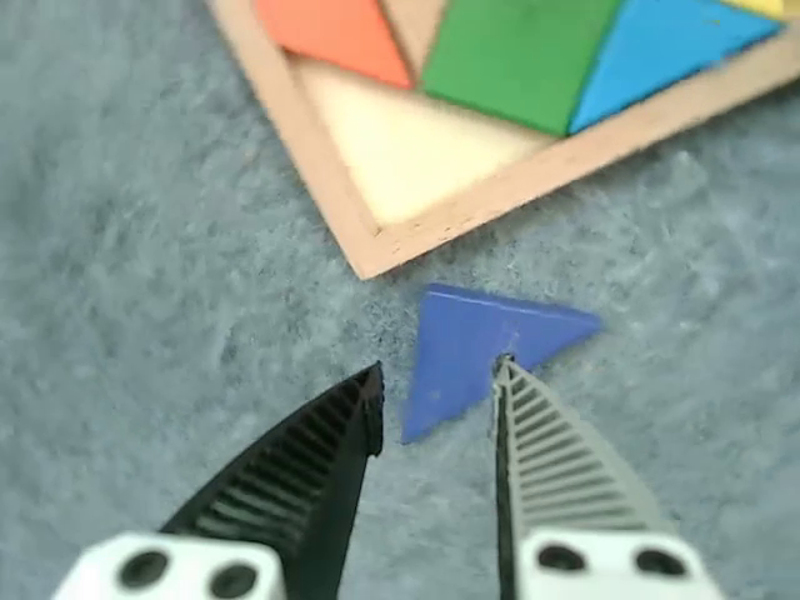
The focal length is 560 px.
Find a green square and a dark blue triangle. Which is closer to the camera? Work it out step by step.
Green square: pixel (509, 59), depth ≈ 12.8 cm
Dark blue triangle: pixel (468, 328), depth ≈ 15.2 cm
Compare the depths: 12.8 < 15.2
Closer to the camera: green square
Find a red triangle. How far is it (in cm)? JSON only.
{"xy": [345, 34], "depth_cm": 13.1}
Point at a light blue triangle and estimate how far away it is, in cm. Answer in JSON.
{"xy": [663, 40], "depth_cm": 12.3}
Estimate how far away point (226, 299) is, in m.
0.165
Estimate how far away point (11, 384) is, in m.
0.184
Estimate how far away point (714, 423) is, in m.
0.157
